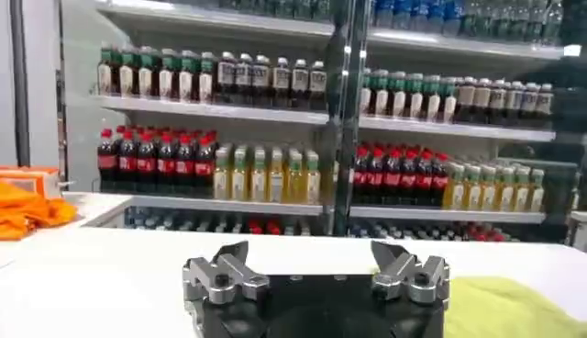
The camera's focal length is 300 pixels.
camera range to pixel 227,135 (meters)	1.44
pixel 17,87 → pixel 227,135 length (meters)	1.21
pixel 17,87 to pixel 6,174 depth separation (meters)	0.90
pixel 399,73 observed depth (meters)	1.23
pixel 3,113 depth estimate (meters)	1.64
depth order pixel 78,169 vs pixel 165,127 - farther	pixel 165,127
